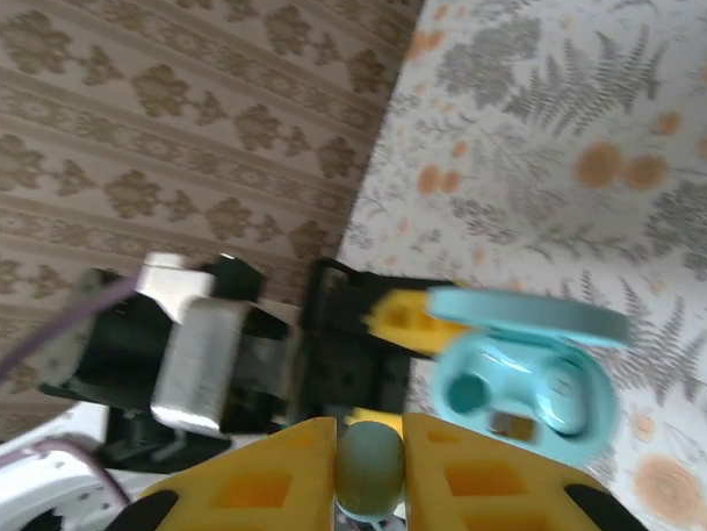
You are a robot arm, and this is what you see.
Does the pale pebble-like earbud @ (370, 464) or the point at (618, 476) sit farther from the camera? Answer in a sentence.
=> It would be the point at (618, 476).
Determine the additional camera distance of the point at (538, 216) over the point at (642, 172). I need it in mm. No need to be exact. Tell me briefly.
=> Close to 73 millimeters.
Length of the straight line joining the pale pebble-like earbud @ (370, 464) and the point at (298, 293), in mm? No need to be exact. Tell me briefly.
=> 713 millimeters
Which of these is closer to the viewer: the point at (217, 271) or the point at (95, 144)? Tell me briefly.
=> Looks like the point at (217, 271).
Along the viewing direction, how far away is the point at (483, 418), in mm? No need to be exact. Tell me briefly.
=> 150 millimeters.
